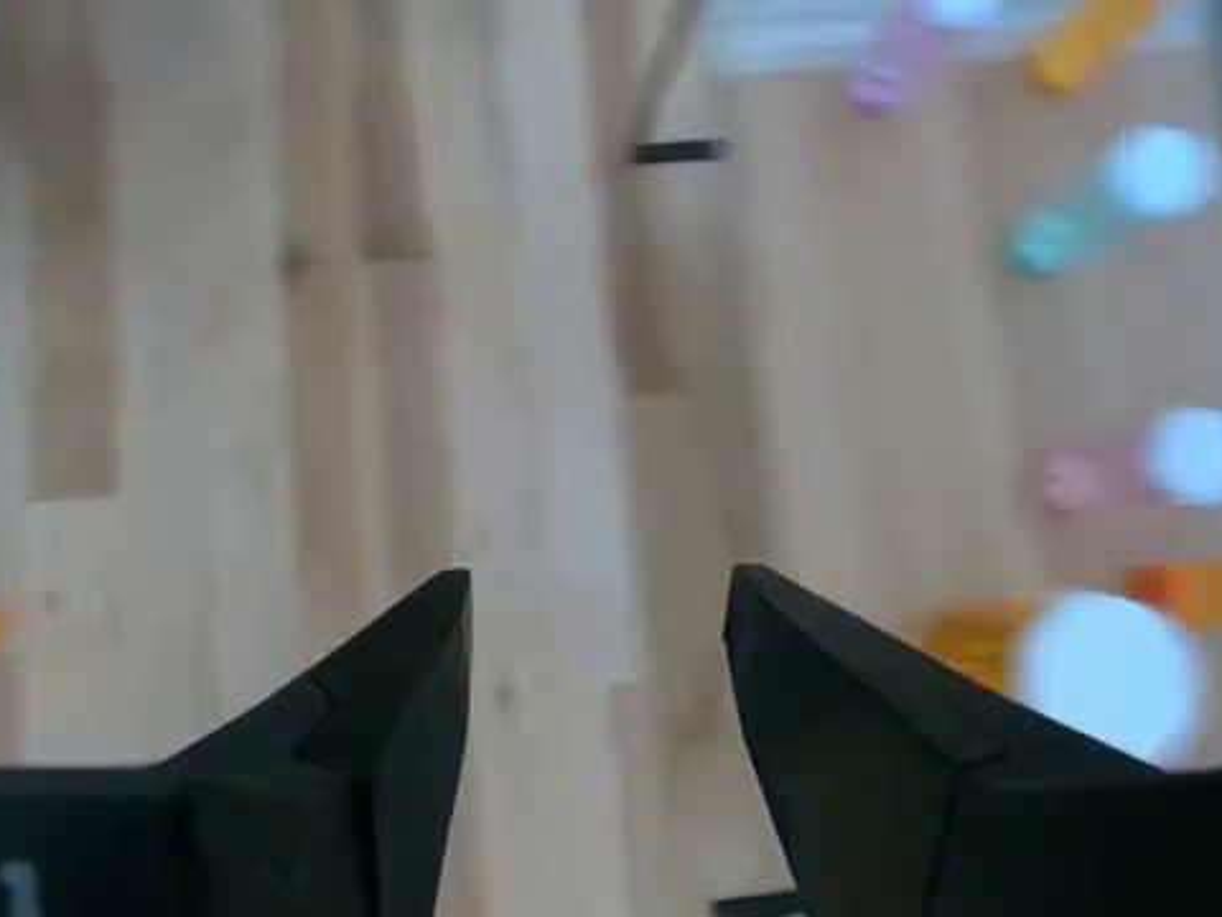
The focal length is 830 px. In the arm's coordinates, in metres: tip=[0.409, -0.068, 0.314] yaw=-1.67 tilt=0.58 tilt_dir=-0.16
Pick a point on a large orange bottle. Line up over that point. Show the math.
Large orange bottle: pixel (1113, 668)
Going straight down, the gripper lands at: (524, 640)
Offset right in the picture: about 0.147 m
Offset up in the picture: about -0.011 m
Picture right, in the arm's axes = (cos(yaw), sin(yaw)) = (cos(-1.67), sin(-1.67)) = (-0.099, -0.995)
Picture up, in the arm's axes = (-sin(yaw), cos(yaw)) = (0.995, -0.099)
Move = offset right * picture right + offset up * picture up = 0.147 * (-0.099, -0.995) + (-0.011) * (0.995, -0.099) = (-0.025, -0.145) m
Goal = tip + move = (0.409, -0.068) + (-0.025, -0.145) = (0.384, -0.213) m
Length of the move = sqrt((-0.025)^2 + (-0.145)^2) = 0.147 m
Lined up already (within 0.02 m)? 0.147 >= 0.02, so no
